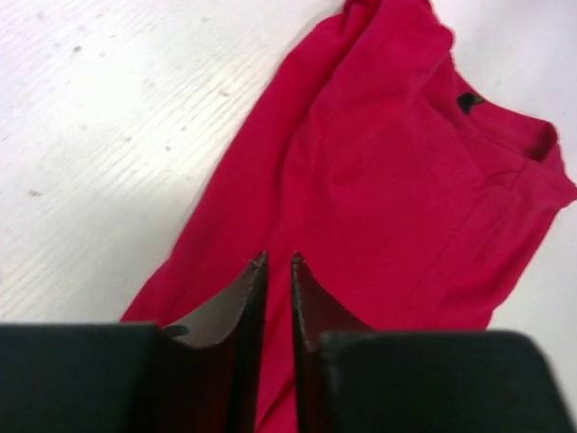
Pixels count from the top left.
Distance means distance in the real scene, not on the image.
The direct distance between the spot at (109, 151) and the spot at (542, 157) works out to 29 cm.
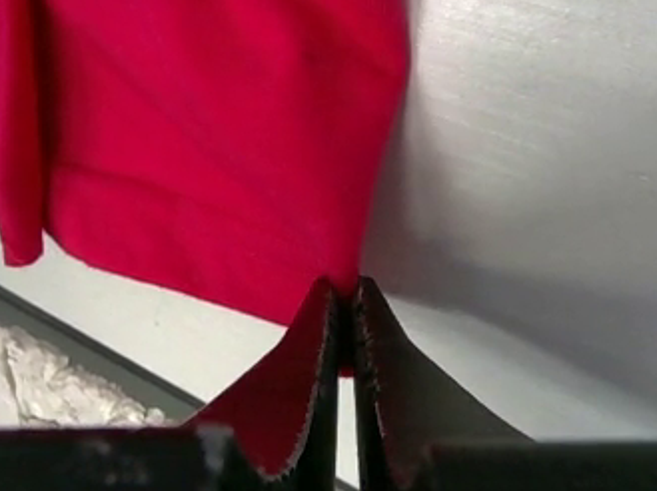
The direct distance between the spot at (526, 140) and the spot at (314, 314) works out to 4 cm.
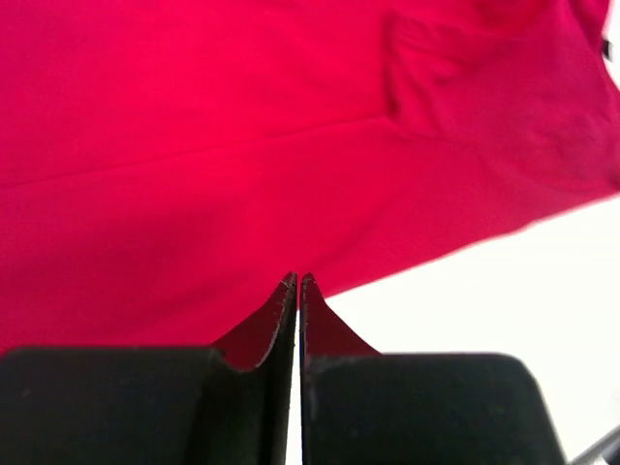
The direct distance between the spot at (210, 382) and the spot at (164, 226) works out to 19 cm.
